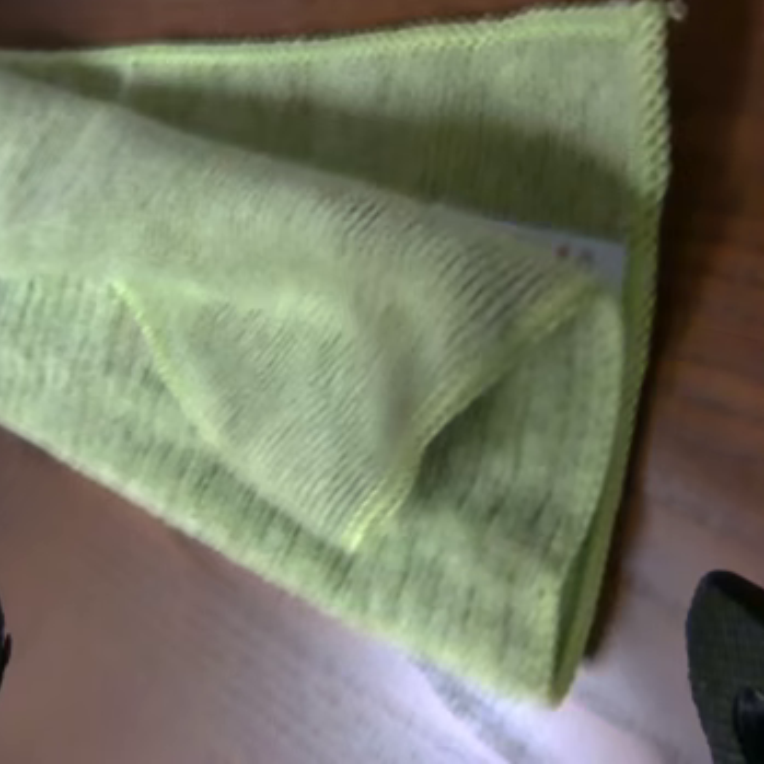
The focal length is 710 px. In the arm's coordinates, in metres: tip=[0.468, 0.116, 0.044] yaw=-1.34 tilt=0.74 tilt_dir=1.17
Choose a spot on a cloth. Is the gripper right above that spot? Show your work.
Cloth: at (233, 296)
Where the gripper would land: (498, 541)
Offset right in the picture ≈ -0.055 m
Offset up in the picture ≈ 0.049 m
Picture right, in the arm's axes = (cos(yaw), sin(yaw)) = (cos(-1.34), sin(-1.34)) = (0.229, -0.973)
Picture up, in the arm's axes = (-sin(yaw), cos(yaw)) = (0.973, 0.229)
Move = offset right * picture right + offset up * picture up = -0.055 * (0.229, -0.973) + 0.049 * (0.973, 0.229) = (0.035, 0.065) m
Target = tip + move = (0.468, 0.116) + (0.035, 0.065) = (0.503, 0.181) m
Length of the move = sqrt(0.035^2 + 0.065^2) = 0.074 m
Lined up (within 0.02 m)? 0.074 >= 0.02, so no
